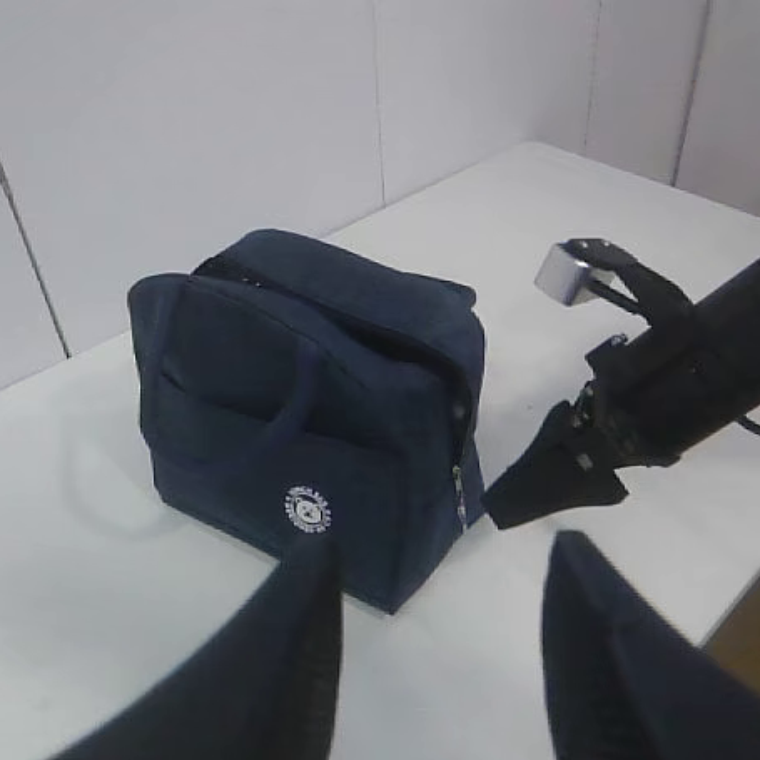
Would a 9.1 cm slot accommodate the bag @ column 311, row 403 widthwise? No.
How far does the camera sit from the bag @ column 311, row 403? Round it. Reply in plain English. The bag @ column 311, row 403 lies at roughly 18 in from the camera.
